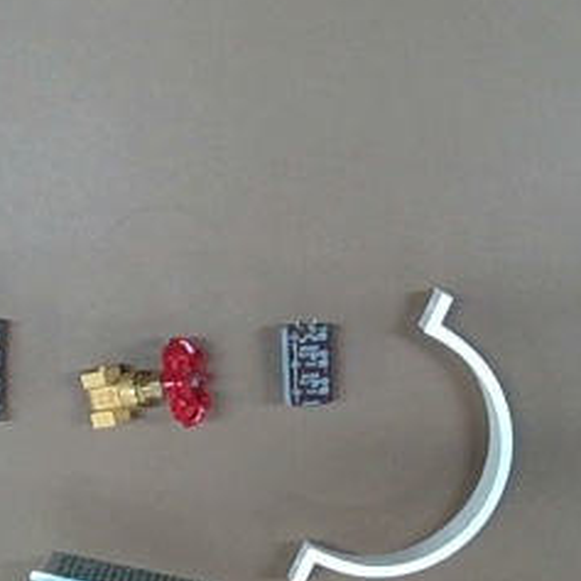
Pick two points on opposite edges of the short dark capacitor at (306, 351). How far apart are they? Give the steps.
Real size ≈ 4.8 cm
Opposite edges: (306, 322), (306, 405)
Size in pixels = 405 − 322 = 83 px
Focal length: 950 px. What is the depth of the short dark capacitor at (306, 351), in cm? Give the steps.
Depth = focal length × real size / size in pixels = 950 × 4.8 / 83 = 54.9 cm
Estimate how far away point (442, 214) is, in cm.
56.6
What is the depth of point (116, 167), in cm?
55.7
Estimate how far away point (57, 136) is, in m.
0.55
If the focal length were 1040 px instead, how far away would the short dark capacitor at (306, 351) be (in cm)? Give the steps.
Depth = focal length × real size / size in pixels = 1040 × 4.8 / 83 = 60.1 cm
